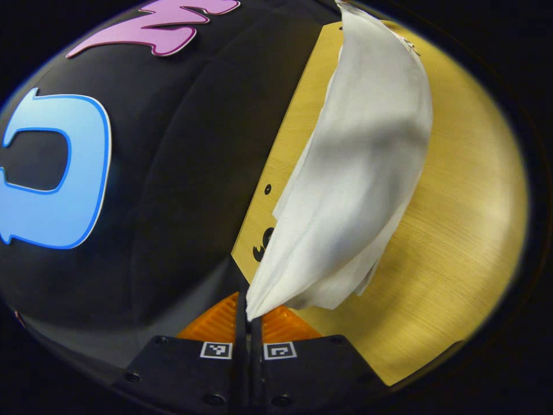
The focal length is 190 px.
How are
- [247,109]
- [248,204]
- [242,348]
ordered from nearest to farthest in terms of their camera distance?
[242,348] < [247,109] < [248,204]

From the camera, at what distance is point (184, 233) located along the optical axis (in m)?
0.363

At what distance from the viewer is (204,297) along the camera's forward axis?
0.442 meters

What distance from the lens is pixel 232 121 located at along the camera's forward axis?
1.081ft

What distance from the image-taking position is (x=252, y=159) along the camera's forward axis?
0.424 metres

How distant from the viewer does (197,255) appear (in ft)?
1.362

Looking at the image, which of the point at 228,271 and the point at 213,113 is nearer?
the point at 213,113

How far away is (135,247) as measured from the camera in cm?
27.8

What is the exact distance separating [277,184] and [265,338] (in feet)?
1.252

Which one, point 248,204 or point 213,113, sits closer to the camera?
point 213,113

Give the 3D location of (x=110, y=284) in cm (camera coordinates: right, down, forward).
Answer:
(-35.5, 19.5, 24.5)

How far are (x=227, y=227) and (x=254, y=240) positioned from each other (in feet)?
0.260

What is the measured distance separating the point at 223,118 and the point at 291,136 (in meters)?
0.174

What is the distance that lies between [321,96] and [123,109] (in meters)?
0.404

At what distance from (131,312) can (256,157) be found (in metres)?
0.569

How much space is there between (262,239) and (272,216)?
0.069m

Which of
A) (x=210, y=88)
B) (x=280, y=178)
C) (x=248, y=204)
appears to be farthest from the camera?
(x=248, y=204)

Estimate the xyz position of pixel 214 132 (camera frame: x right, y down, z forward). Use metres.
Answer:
(-0.114, -0.164, 0.313)

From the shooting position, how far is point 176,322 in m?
0.362

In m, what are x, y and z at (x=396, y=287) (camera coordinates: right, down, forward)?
(0.165, 0.118, 0.186)

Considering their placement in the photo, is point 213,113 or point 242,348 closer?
point 242,348

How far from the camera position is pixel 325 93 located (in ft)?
1.124

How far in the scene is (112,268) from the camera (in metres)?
0.245
